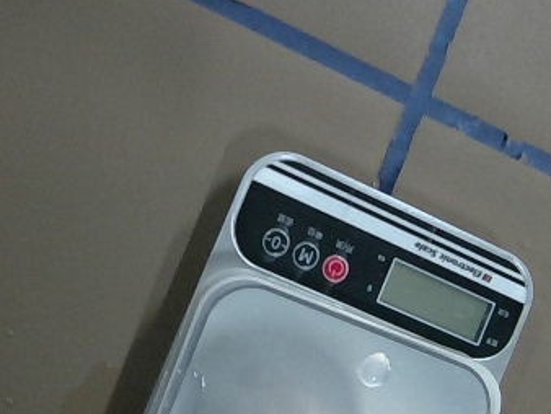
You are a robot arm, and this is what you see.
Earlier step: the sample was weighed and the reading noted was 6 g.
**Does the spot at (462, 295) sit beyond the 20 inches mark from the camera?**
no

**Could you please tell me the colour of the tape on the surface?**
Blue

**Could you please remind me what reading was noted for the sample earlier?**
6 g

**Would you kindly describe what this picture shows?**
An electronic scale with a few clear drops on its silver tray sits upside down to the camera on a brown surface marked with crossing strips of tape.

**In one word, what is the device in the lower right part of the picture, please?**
Scale

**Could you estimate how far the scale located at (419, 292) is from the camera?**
14.6 inches, roughly.

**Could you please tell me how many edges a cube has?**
A cube has twelve edges.

